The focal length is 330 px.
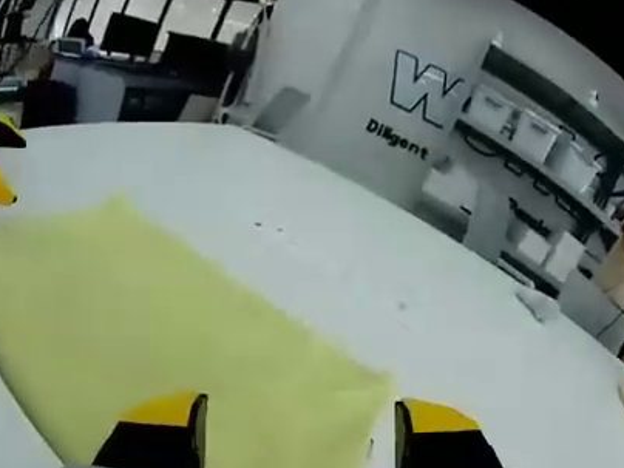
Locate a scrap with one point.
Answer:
(536,305)

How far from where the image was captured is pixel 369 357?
300mm

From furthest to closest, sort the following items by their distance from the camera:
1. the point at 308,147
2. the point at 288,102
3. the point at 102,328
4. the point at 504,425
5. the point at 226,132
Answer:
the point at 308,147 > the point at 288,102 > the point at 226,132 > the point at 504,425 > the point at 102,328

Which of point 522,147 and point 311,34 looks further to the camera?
point 311,34

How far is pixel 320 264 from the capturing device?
0.429 meters

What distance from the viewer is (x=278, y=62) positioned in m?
2.291

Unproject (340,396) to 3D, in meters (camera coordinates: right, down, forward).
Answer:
(0.024, 0.125, 0.229)

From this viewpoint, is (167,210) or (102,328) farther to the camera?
(167,210)

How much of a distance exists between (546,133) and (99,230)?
2122mm

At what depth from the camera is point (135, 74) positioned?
1.721 meters

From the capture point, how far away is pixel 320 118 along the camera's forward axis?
258.2 centimetres

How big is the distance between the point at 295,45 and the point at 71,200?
2.392m

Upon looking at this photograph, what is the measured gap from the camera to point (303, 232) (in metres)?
0.498

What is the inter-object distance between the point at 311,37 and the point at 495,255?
6.537 feet

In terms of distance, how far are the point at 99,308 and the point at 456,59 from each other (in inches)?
107.29

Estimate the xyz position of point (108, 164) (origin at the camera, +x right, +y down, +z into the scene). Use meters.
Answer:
(-0.315, -0.113, 0.431)

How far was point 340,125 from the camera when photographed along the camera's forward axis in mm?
2553

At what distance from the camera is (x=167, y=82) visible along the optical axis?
76.06 inches

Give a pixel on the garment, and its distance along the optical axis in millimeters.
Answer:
[150, 320], 220 millimeters
